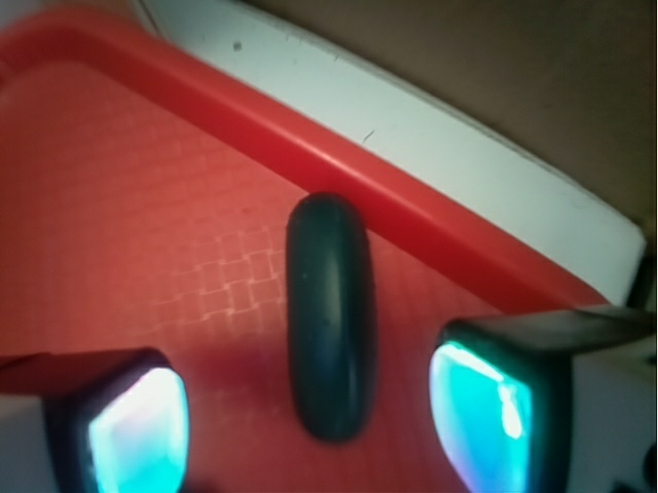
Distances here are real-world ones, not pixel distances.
- What's the spatial distance between the point at 94,76 and the point at 87,98?
- 0.5 inches
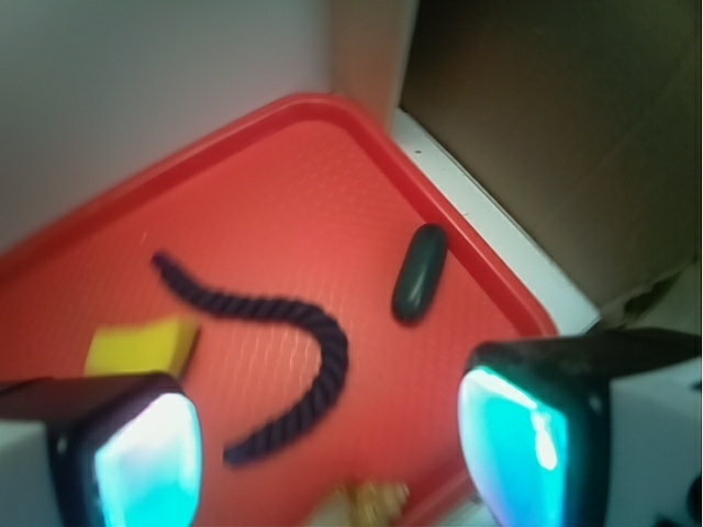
- What's the spatial distance between the point at 303,504 and the pickle @ 420,273?
- 6.9 inches
